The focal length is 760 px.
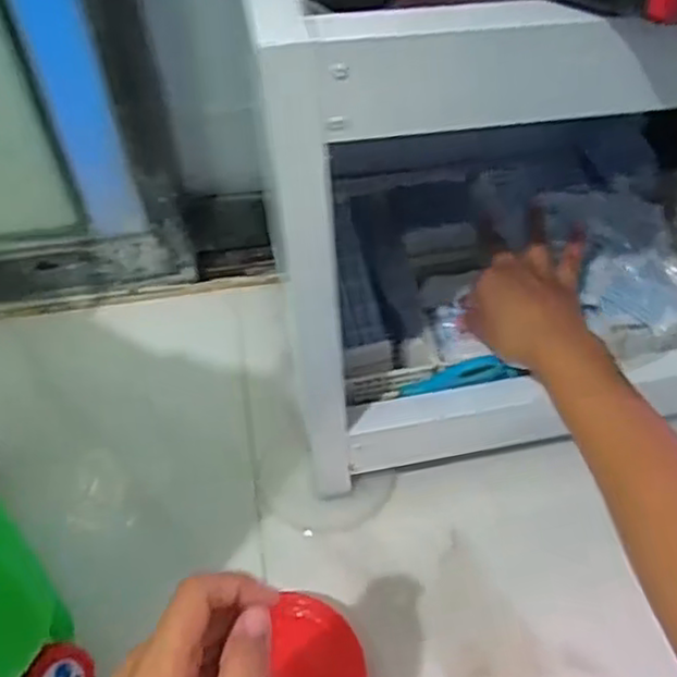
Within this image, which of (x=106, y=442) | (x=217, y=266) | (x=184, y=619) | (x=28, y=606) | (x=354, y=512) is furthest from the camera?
(x=217, y=266)

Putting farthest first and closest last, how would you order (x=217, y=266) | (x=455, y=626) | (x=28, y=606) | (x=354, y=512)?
1. (x=217, y=266)
2. (x=354, y=512)
3. (x=455, y=626)
4. (x=28, y=606)

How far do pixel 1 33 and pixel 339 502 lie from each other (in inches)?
17.07

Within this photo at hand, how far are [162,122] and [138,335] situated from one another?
0.611ft

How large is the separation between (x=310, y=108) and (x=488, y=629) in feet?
1.191

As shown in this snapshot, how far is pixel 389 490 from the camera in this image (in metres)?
0.574

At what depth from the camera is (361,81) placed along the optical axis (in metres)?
0.350

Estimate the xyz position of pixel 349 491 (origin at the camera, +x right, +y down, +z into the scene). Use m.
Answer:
(0.010, 0.116, 0.573)

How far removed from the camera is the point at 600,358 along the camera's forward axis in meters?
0.444

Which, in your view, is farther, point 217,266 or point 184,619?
point 217,266

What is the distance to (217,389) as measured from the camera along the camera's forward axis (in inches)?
26.52

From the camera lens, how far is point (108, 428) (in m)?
0.656

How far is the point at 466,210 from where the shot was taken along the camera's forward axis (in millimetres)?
651

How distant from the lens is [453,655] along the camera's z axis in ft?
1.637

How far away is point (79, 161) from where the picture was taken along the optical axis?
2.240 ft

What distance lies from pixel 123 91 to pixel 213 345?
8.67 inches

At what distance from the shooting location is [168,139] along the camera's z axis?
69.4 centimetres

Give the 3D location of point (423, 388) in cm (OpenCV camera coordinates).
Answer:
(6.3, 3.7, 55.2)

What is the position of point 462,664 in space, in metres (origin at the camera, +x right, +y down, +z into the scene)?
(0.083, 0.218, 0.495)

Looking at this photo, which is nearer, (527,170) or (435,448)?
(435,448)

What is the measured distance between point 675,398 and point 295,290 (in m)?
0.366

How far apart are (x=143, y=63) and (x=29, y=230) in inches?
7.03
